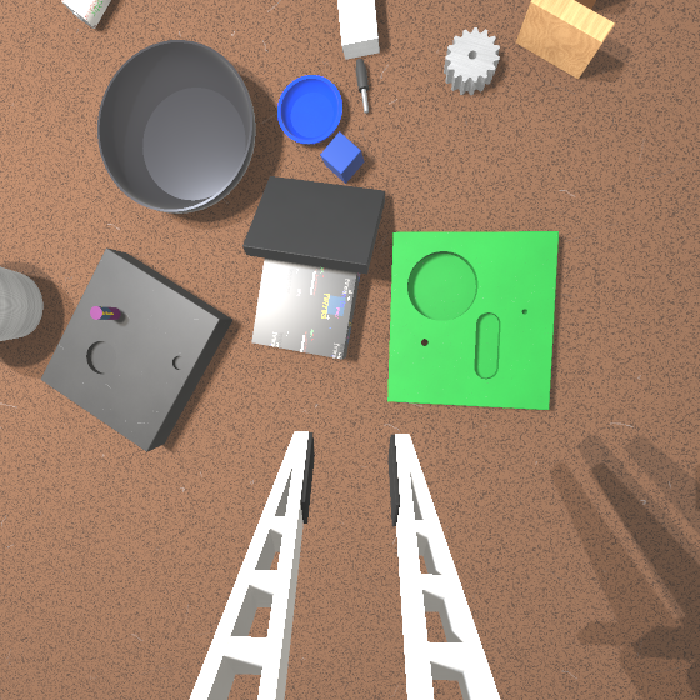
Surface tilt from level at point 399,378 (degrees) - 0°
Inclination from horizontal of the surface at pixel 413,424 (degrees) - 0°
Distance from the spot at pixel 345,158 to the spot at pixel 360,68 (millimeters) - 76 mm
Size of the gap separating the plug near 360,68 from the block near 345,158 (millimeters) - 28 mm
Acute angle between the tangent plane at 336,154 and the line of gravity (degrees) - 90°
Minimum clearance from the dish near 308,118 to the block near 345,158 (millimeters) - 9 mm
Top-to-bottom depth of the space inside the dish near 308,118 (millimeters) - 9 mm
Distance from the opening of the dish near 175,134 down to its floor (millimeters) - 31 mm
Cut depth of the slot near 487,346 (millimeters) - 7 mm
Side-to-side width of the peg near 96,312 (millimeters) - 11 mm
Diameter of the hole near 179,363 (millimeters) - 12 mm
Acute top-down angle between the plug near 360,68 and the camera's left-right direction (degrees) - 82°
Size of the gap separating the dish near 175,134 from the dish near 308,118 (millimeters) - 19 mm
